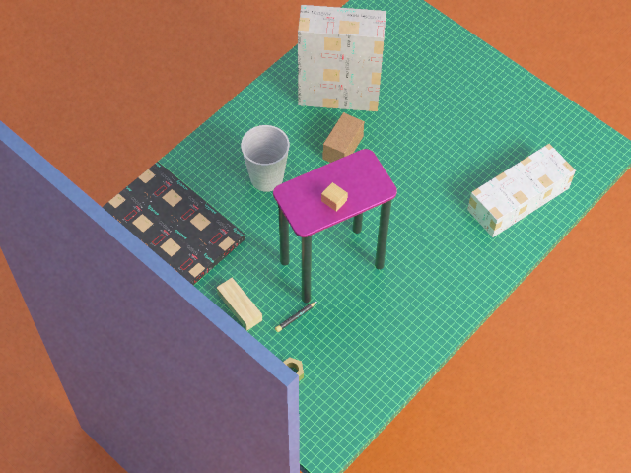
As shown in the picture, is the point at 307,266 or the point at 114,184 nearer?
the point at 307,266

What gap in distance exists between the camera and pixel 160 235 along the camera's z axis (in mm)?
2173

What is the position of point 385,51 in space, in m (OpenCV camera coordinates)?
(0.142, -0.377, 2.420)

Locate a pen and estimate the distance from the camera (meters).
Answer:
[295,316], 2.105 meters

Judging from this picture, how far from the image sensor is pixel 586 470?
2.77m

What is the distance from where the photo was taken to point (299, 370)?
2.04 metres

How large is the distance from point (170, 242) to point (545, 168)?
2.322 feet

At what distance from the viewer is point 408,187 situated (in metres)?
2.25

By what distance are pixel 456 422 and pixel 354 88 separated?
0.94m

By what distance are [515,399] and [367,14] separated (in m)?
1.12

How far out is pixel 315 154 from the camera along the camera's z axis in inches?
90.22

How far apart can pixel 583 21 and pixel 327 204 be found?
1.79 m

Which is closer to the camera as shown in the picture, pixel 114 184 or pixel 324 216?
pixel 324 216

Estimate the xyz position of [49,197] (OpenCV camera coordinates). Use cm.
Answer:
(-35.9, -5.3, 160.1)

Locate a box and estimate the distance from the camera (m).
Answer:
(175,223), 2.186 m

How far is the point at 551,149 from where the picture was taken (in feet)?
7.30

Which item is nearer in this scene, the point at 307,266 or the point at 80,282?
the point at 80,282

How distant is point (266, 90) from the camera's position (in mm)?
2368

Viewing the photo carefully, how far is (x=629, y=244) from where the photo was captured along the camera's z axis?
3076 mm
